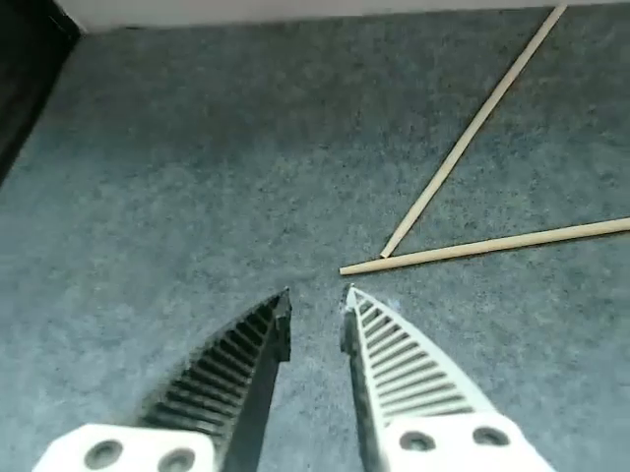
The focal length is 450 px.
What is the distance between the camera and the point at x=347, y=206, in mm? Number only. 270
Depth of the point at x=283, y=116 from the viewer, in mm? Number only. 301
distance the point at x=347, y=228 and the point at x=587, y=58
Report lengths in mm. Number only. 176
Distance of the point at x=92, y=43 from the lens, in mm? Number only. 373
